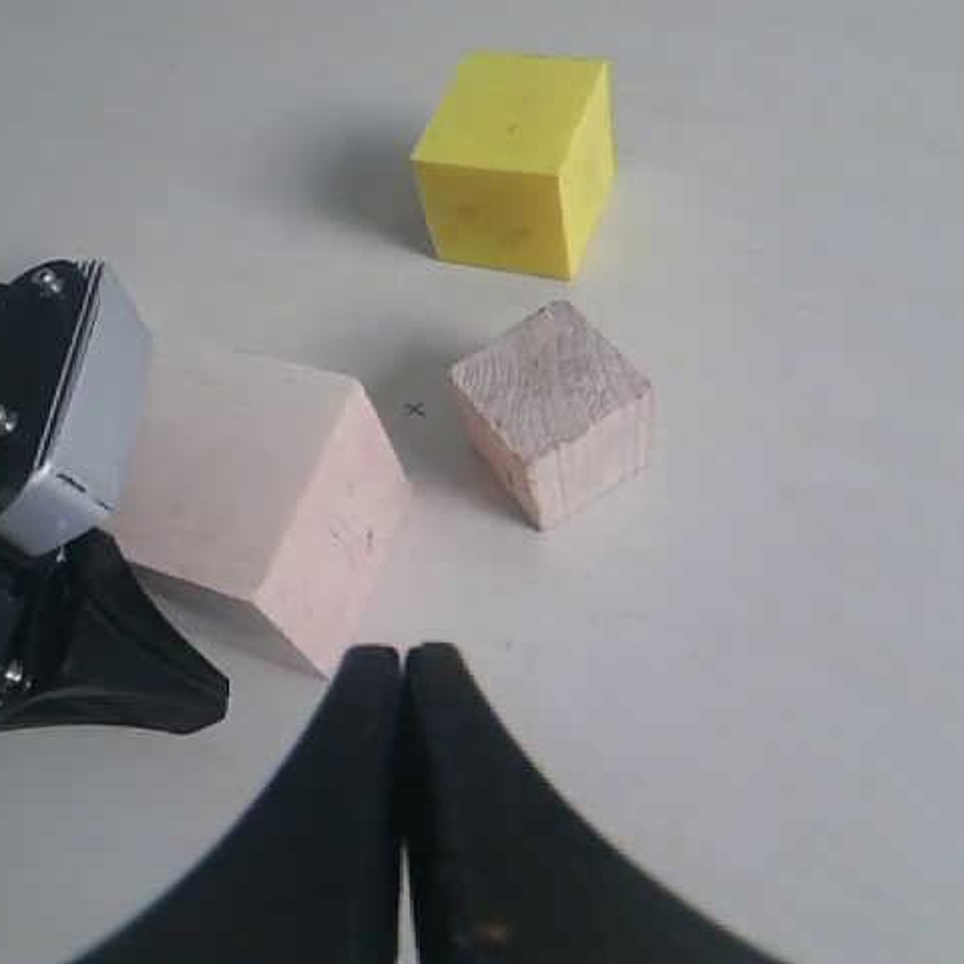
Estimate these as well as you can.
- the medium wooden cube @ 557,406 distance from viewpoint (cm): 32.0
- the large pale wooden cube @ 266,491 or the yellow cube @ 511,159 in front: large pale wooden cube
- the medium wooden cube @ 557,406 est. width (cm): 5.9
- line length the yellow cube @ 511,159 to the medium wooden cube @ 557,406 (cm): 10.4
